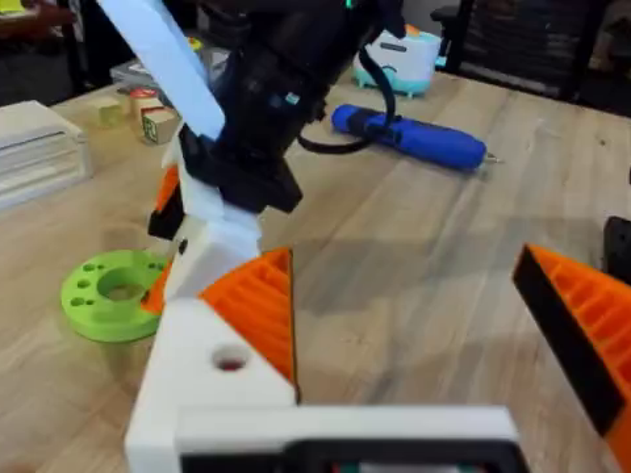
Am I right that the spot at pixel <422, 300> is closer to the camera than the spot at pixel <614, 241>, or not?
yes

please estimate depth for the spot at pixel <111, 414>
about 0.298m

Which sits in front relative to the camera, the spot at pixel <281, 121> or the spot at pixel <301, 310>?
the spot at pixel <281, 121>

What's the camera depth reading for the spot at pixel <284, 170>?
about 0.291m

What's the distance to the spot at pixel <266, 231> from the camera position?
about 0.470m

